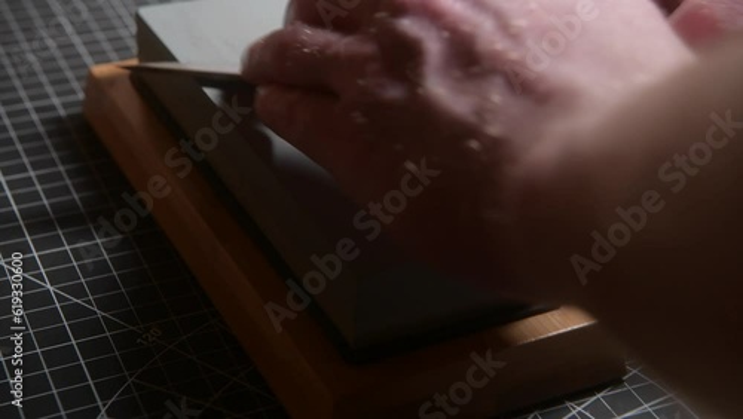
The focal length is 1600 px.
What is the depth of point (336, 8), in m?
0.727
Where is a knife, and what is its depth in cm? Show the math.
Location: (192, 72)
Opposite edges: (119, 66), (248, 83)
Span in the image = √((248 − 119)² + (83 − 66)²) = 130 px
Physical span ≈ 6.5 cm
Distance from the camera = focal length × physical span ÷ span in the image = 1600 × 6.5 ÷ 130 = 80.0 cm
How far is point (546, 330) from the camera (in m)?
0.752
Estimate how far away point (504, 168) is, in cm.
62.0
